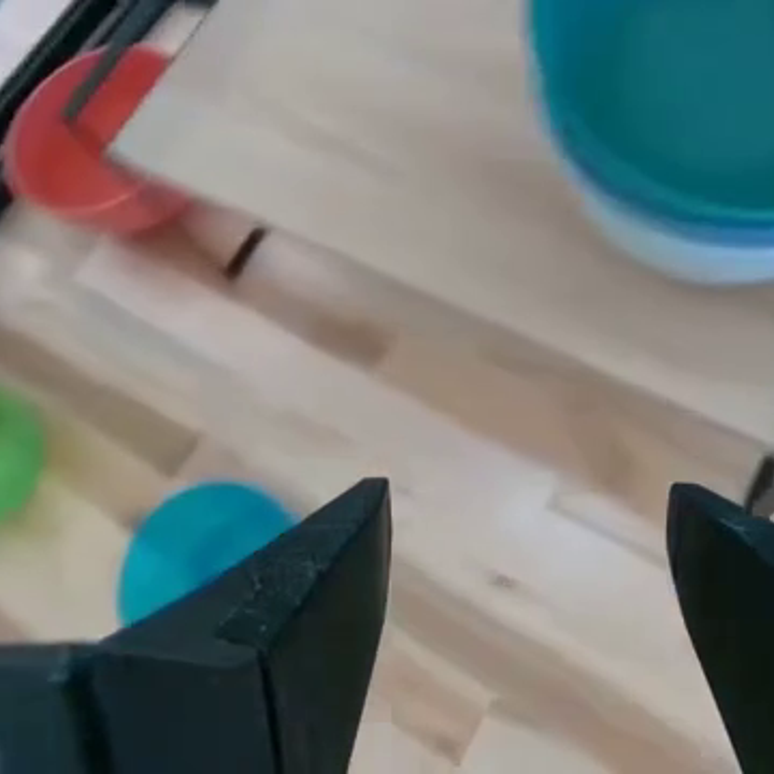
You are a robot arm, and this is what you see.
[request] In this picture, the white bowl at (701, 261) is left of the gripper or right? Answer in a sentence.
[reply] In the photo, the white bowl at (701, 261) is found to the right of the gripper.
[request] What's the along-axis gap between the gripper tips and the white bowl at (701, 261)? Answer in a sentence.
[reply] Along the gripper's pointing direction, the white bowl at (701, 261) lies ahead of the fingertips by 0.161 m.
